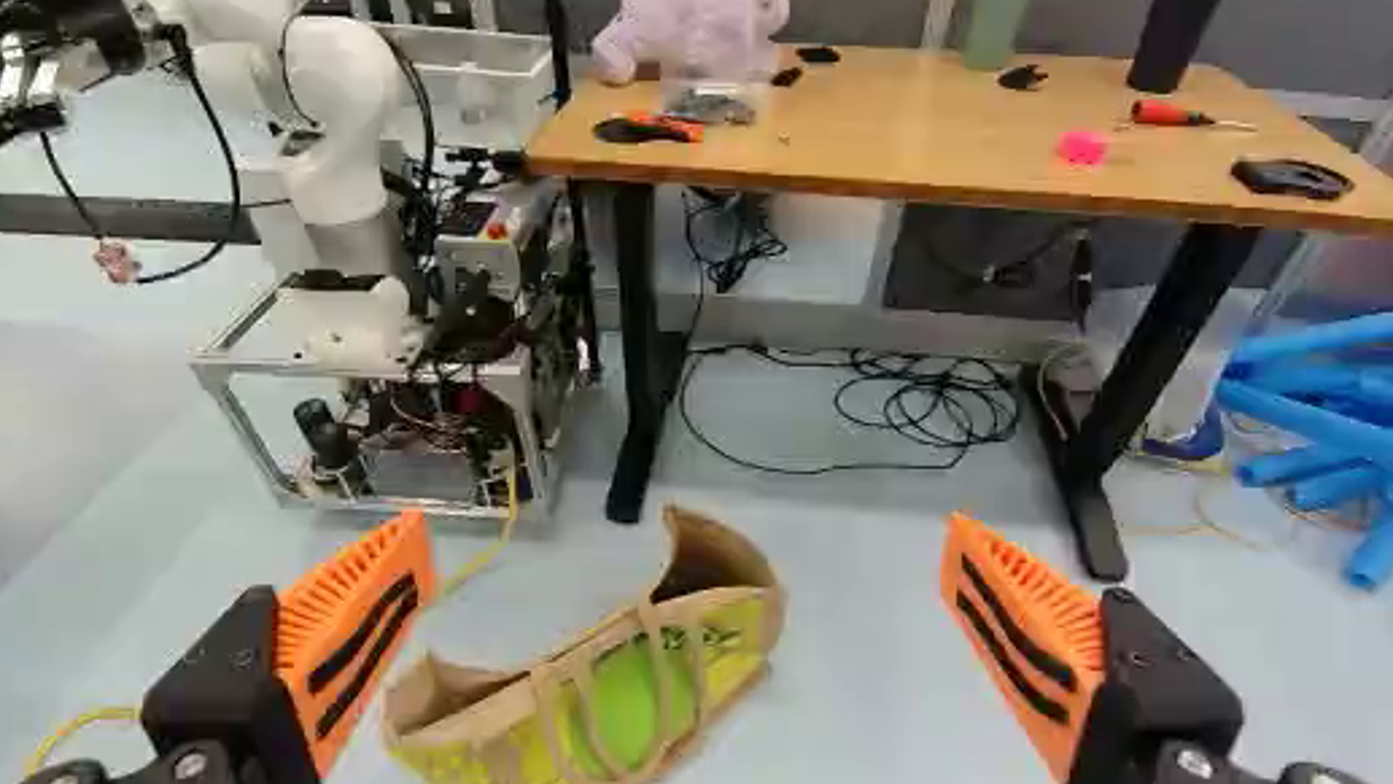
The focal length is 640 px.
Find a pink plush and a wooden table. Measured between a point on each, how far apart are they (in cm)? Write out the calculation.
Pink plush: pixel (696, 6), depth ≈ 92.4 cm
Wooden table: pixel (877, 127), depth ≈ 87.4 cm
Offset in the image plane ≈ 31.4 cm
Depth offset = 92.4 − 87.4 = 5.0 cm
Straight-line distance = √(offset in the image plane² + depth offset²) = √(31.4² + 5.0²) = 31.8 cm
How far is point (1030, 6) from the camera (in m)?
1.201
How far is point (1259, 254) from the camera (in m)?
1.368
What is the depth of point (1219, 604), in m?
1.111
